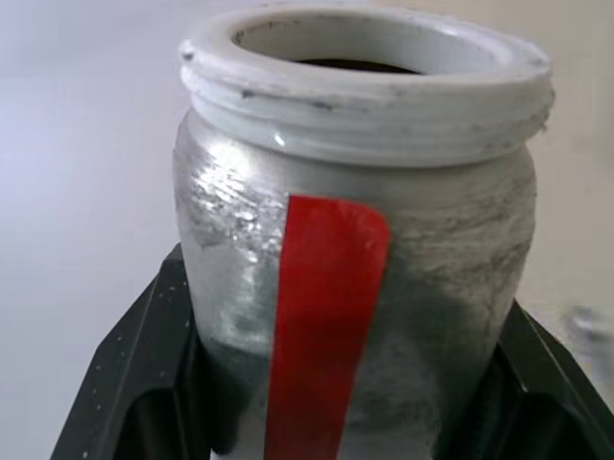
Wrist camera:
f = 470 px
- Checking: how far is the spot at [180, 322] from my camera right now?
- Depth: 0.063 metres.
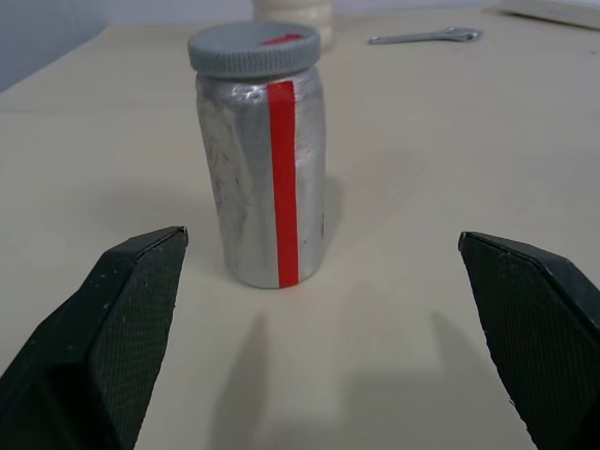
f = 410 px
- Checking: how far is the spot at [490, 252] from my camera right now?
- Depth: 0.089 metres.
